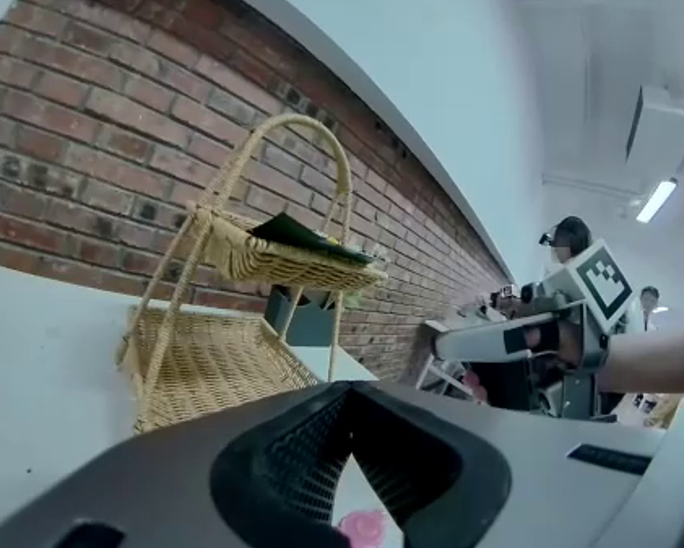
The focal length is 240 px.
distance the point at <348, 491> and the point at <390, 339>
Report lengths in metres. approx. 1.146 metres
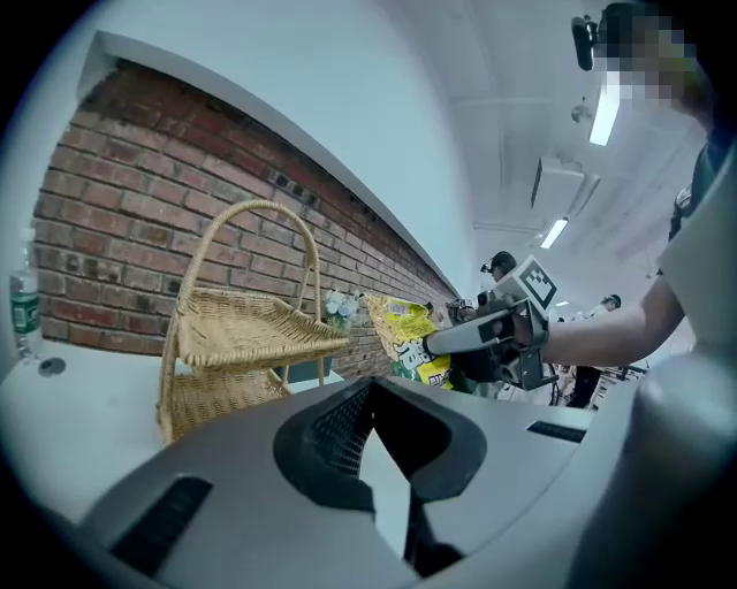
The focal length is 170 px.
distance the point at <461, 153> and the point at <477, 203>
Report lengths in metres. approx. 1.317 metres
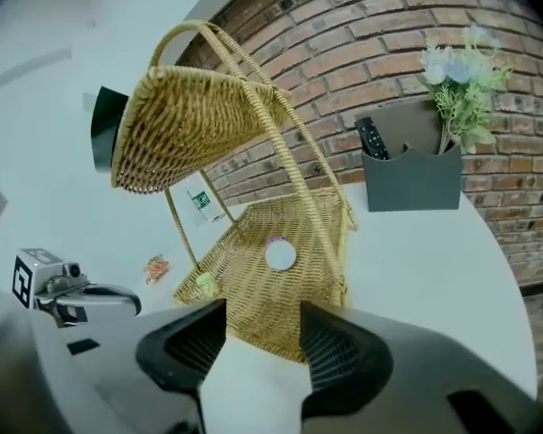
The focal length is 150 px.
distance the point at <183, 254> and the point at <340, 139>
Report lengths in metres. approx. 0.607 metres
